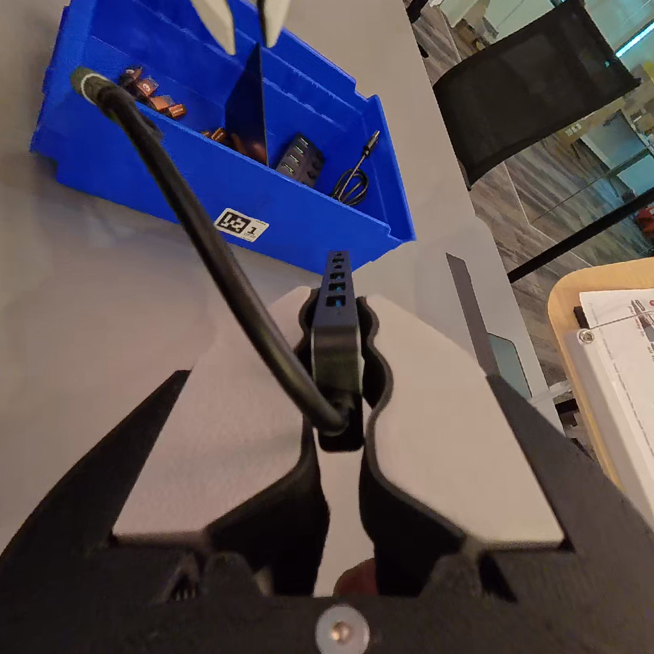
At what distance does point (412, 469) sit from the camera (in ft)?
0.237

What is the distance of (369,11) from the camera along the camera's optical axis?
98.9 cm

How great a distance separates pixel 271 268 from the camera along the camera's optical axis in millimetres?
425

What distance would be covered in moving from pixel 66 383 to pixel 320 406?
25.4 cm

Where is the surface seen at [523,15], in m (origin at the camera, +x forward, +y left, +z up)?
(4.735, -2.140, 3.358)

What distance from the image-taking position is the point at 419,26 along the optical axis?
3910 millimetres

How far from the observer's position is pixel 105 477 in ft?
0.234

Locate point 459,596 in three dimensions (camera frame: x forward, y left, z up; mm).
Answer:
(55, -17, -34)

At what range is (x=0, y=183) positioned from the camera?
304 millimetres

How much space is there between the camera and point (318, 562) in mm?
318

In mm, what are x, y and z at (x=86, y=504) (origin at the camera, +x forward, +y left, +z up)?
(67, 36, -27)

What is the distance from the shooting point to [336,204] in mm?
357

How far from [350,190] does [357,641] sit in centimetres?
47.2

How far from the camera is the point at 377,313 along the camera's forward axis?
0.371ft
